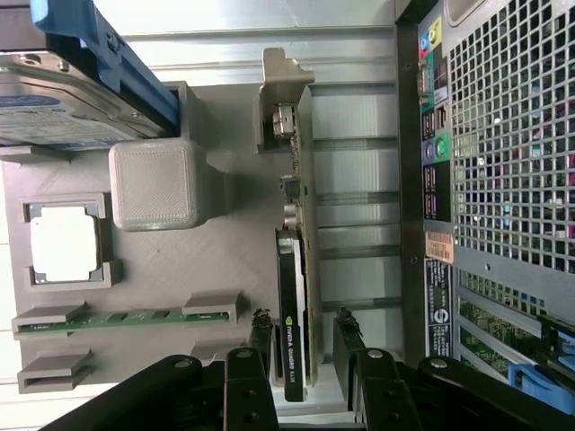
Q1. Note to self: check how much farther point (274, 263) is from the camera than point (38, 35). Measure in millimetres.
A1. By about 158 millimetres.

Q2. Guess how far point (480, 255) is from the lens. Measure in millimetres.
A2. That's 179 millimetres.

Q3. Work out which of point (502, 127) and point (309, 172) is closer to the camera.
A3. Pretty sure it's point (502, 127).

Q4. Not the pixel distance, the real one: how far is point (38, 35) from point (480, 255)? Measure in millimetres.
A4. Estimated: 200 millimetres.

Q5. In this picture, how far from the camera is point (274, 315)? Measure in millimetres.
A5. The depth is 258 millimetres.

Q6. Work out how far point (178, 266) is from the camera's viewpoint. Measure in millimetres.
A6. Depth: 252 millimetres.

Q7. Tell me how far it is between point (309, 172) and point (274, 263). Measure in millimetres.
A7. About 70 millimetres.

